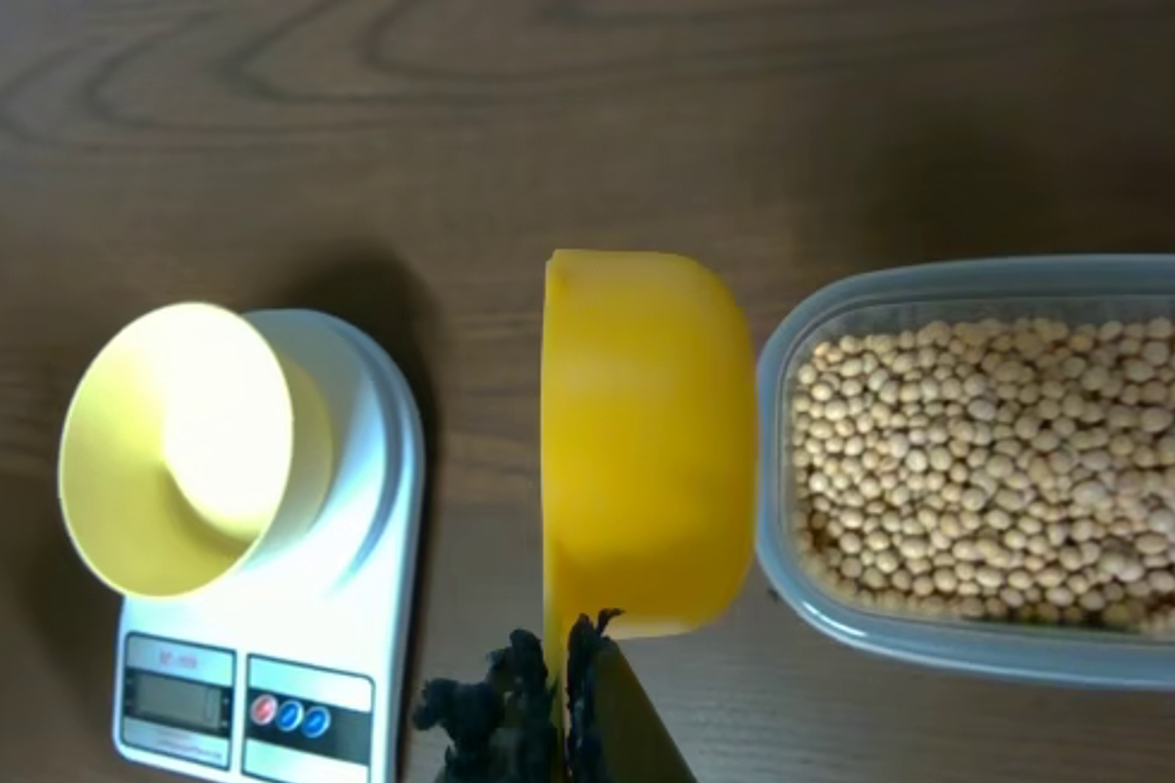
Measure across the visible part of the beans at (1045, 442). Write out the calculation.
Real span ≈ 9.3 cm
Edge pixels: (1045, 322), (1045, 623)
Apparent span = 623 - 322 = 301 px
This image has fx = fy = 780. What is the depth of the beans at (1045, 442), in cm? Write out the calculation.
Distance from the camera = focal length · real span / apparent span = 780 · 9.3 / 301 = 24.1 cm
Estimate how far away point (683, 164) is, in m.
0.35
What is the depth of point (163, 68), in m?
0.46
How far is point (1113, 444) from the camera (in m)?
0.23
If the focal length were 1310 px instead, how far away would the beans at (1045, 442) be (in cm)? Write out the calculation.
Distance from the camera = focal length · real span / apparent span = 1310 · 9.3 / 301 = 40.5 cm
